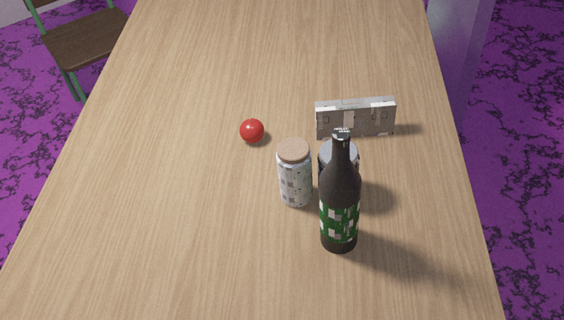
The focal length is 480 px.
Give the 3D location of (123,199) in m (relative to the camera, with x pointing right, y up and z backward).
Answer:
(-0.364, -0.089, -1.110)

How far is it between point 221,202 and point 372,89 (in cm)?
52.7

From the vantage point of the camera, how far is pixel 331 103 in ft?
3.728

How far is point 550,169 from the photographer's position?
226.0 centimetres

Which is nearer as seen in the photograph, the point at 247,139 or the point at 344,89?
the point at 247,139

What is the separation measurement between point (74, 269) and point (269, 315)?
1.371 ft

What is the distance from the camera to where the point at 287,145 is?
3.191ft

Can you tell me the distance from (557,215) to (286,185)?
5.289 feet

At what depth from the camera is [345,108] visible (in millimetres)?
1122

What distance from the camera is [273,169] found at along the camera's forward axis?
3.738 ft

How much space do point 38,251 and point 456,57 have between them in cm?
174.8

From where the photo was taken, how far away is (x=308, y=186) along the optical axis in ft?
3.337

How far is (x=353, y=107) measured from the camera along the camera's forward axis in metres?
1.121

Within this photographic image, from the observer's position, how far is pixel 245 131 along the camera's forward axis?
3.821ft

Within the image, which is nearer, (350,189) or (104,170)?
(350,189)

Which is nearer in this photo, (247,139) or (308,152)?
(308,152)

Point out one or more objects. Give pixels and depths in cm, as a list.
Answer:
- bottle (339, 197): 83.5 cm
- jar (294, 171): 96.6 cm
- box (356, 117): 113.9 cm

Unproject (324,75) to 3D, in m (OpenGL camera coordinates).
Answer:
(0.121, 0.237, -1.364)
